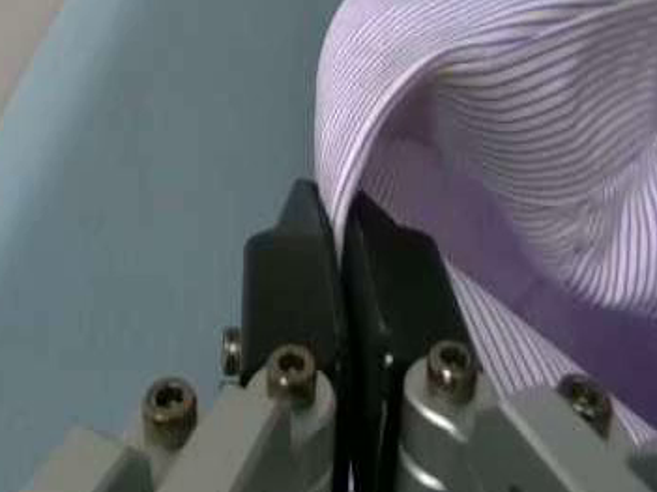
Query: Can you tell how far the spot at [68, 249] is from the camera? Tell me briefly.
Result: The spot at [68, 249] is at a depth of 51.7 centimeters.
Query: Which has the lower depth value, the spot at [298, 165] or the spot at [583, 320]? Answer in a sentence.
Result: From the camera's viewpoint, the closer of the spot at [298, 165] and the spot at [583, 320] is the spot at [583, 320].
Query: The spot at [583, 320] and the spot at [40, 281]: distance? Answer in a sentence.
Result: The actual distance between the spot at [583, 320] and the spot at [40, 281] is close to 44.8 centimeters.
Query: Which one is closer to the lens, the spot at [40, 281] or the spot at [296, 116], in this image? Answer in a sentence.
Result: Between the spot at [296, 116] and the spot at [40, 281], the nearer to the camera turns out to be the spot at [40, 281].
Query: How far into the scene is the spot at [248, 216], counting from the camera? Answer in a sentence.
Result: The distance from the camera to the spot at [248, 216] is 66.8 centimeters.
Query: What's the depth of the spot at [14, 238] in this frame? Answer in a sentence.
Result: In camera coordinates, the spot at [14, 238] has a depth of 48.4 centimeters.
Query: How far do you reckon the spot at [298, 165] is from the spot at [248, 216]? Answer in a sentence.
Result: Measured in 3D, the distance from the spot at [298, 165] to the spot at [248, 216] is 9.7 centimeters.
